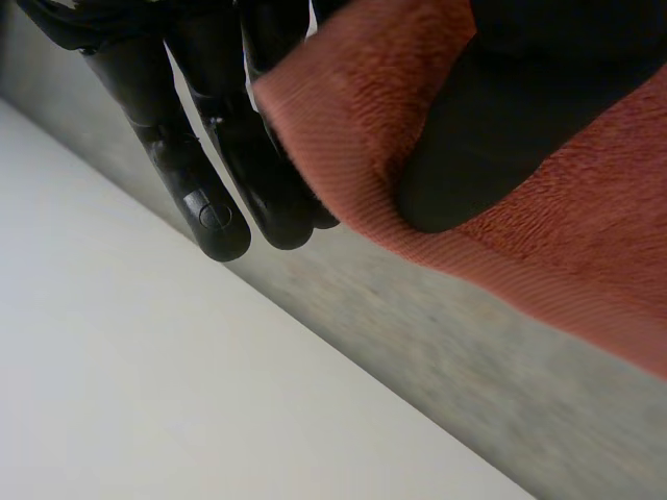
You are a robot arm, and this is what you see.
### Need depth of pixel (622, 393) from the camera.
Roughly 18.4in from the viewpoint.

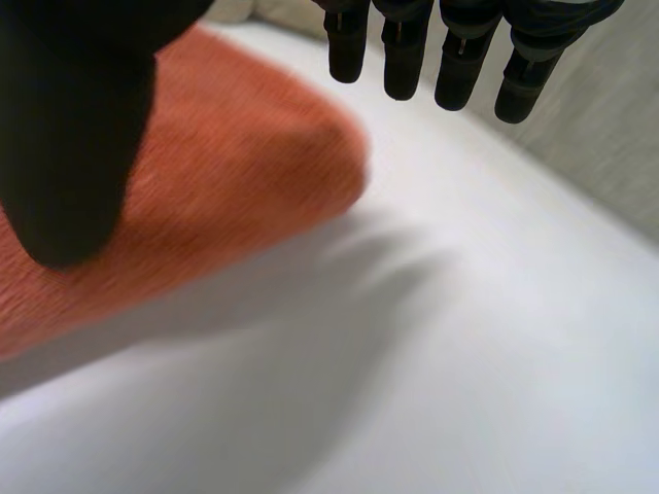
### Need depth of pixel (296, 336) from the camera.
Roughly 6.6in from the viewpoint.

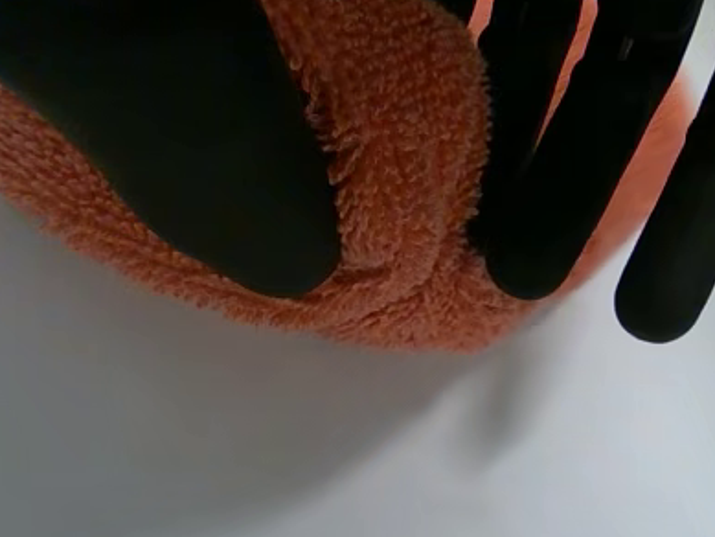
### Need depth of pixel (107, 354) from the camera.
Roughly 4.8in from the viewpoint.

